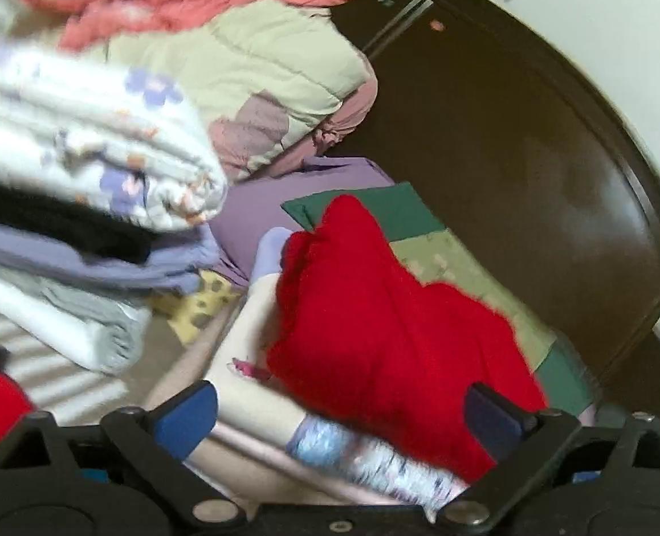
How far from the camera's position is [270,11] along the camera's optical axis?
580mm

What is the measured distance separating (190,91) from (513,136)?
540 millimetres

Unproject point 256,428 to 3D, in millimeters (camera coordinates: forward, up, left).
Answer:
(193, -77, 36)

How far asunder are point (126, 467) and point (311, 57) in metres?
0.634

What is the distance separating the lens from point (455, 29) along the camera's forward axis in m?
0.729

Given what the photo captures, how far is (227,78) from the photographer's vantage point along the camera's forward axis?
54.1 cm

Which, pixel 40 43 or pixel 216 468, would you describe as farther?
pixel 40 43

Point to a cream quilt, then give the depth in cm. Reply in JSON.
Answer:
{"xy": [254, 70], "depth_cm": 56.2}

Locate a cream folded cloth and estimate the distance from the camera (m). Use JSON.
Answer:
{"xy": [249, 411], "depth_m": 0.190}

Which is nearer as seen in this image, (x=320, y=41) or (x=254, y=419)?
(x=254, y=419)

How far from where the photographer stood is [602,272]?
0.617 m

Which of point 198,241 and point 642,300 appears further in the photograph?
point 642,300

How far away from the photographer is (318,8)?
2.069ft

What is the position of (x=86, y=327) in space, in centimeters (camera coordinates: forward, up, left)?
(28.5, -4.3, 18.8)

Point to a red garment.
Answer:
[386,331]

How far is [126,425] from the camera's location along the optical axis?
82 millimetres

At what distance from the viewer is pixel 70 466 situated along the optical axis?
0.062m

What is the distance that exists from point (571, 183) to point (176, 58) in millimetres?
666

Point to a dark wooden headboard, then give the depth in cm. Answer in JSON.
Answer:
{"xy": [538, 178], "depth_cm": 66.2}

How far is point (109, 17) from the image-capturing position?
1.611ft

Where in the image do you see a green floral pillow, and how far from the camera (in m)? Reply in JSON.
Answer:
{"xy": [459, 264], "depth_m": 0.605}

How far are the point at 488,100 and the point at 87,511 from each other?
806mm
